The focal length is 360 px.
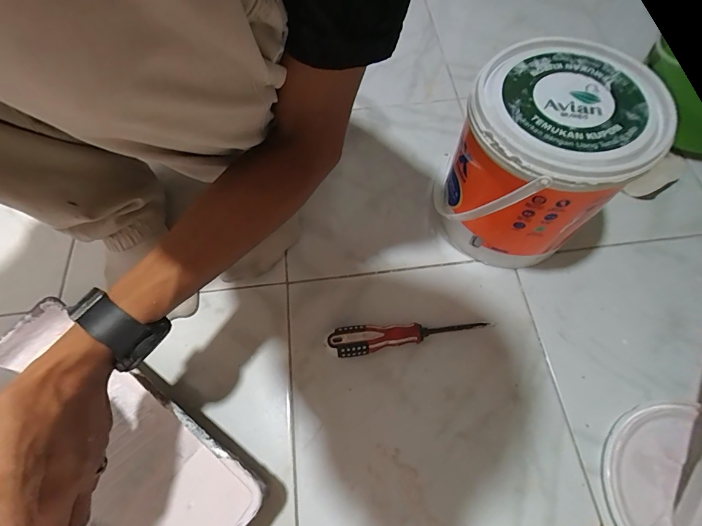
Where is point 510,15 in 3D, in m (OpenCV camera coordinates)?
(0.293, -0.454, 0.657)

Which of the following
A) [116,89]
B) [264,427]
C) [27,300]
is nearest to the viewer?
[116,89]

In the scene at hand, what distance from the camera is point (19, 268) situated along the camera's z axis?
1.644ft

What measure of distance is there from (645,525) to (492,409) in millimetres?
169

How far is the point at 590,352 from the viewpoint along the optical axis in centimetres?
42.5

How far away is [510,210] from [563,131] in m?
0.09

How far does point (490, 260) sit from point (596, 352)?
0.16 m

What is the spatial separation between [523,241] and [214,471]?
0.41 m

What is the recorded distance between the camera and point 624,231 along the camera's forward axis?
1.742 ft

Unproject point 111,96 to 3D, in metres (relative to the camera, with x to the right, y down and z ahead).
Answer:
(-0.094, -0.065, 0.140)

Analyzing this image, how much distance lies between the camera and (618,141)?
1.035 feet

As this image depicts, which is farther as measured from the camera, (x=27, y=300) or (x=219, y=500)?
(x=27, y=300)

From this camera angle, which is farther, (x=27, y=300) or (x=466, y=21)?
(x=466, y=21)

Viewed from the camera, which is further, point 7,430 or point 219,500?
point 219,500

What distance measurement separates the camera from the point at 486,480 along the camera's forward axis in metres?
0.37

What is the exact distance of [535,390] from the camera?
0.41 metres

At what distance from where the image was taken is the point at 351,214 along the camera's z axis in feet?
1.69

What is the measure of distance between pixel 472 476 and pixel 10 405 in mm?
393

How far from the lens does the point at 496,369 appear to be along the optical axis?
412mm

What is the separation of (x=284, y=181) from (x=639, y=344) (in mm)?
450

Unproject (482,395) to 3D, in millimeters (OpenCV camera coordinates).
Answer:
(148, 149, 404)

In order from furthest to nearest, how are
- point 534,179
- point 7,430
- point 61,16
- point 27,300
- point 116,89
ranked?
point 27,300 > point 534,179 > point 7,430 > point 116,89 > point 61,16

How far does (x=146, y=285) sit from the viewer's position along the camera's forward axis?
265mm
